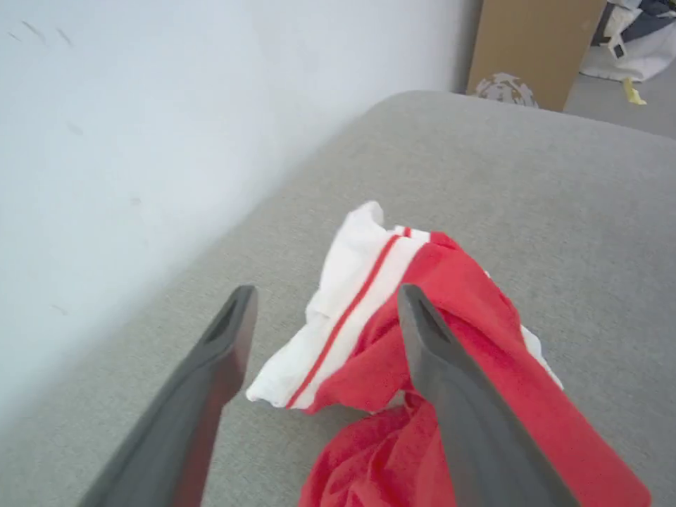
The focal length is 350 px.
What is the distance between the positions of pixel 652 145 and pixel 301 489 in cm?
50.8

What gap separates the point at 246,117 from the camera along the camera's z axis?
423 mm

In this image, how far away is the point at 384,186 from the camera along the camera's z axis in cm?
38.7

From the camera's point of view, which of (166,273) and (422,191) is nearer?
(422,191)

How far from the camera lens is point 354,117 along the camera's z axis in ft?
1.95

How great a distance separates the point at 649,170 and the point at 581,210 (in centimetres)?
12.0

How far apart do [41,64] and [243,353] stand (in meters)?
0.31

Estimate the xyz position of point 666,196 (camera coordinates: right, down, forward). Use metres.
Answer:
(0.335, -0.058, 0.339)

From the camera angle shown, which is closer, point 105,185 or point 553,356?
point 553,356

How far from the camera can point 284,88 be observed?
448 millimetres

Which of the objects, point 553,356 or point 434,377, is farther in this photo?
point 553,356

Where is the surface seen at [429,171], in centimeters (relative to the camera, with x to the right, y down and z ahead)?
(10.4, -9.3, 39.2)

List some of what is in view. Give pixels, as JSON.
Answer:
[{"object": "brown cardboard box", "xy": [532, 49]}]

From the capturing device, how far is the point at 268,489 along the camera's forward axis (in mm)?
208

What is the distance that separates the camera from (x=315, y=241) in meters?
0.34

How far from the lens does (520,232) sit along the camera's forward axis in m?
0.31

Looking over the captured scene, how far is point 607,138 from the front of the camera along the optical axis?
15.87 inches

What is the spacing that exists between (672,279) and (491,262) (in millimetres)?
151
